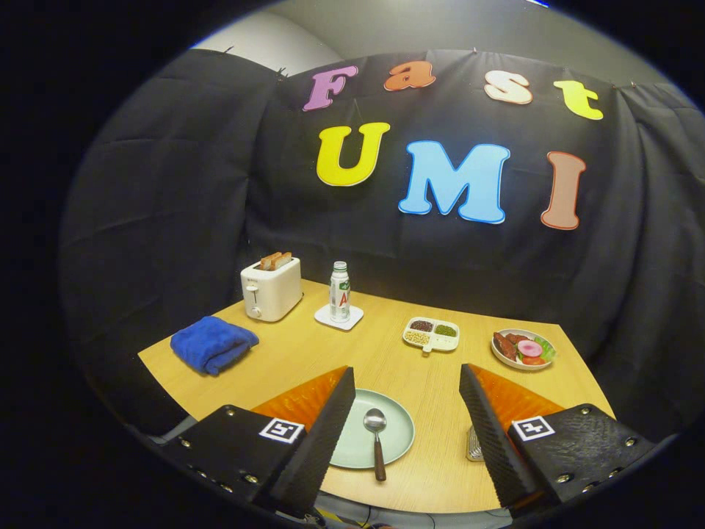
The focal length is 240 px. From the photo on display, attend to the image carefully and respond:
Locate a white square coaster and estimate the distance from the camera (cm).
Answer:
(352,316), 75.1 cm

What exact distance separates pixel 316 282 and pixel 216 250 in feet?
1.94

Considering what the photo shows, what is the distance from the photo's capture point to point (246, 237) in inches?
50.27

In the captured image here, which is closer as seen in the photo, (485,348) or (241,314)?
(485,348)

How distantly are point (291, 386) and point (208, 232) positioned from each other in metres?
1.00

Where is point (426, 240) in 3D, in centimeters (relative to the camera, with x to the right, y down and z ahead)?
(25.2, -9.7, 80.1)

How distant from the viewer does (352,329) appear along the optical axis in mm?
693

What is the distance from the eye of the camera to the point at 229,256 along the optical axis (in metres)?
1.20

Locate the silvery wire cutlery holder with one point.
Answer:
(474, 444)

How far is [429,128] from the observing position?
708 mm

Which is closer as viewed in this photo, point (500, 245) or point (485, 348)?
point (485, 348)

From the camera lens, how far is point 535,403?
0.07m

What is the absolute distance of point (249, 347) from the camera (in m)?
0.56

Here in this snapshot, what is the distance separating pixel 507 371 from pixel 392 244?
616 millimetres

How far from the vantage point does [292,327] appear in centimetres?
70.3

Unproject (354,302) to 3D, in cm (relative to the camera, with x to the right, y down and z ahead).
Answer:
(0.4, 16.0, 88.5)

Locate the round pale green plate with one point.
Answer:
[392, 422]

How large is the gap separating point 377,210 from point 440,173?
0.907 ft

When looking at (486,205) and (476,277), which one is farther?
(476,277)

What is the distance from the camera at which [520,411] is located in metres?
0.06

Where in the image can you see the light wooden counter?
(398, 360)

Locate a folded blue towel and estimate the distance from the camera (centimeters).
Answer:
(214, 343), 46.6 centimeters
